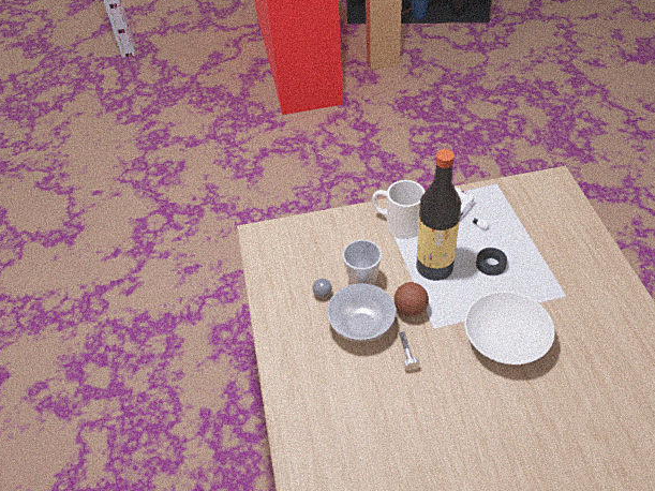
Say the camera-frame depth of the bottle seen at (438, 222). About 1.24 m
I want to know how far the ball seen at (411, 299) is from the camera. About 1.26 m
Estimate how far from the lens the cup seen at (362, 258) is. About 1.36 m
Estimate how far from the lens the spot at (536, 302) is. About 1.26 m
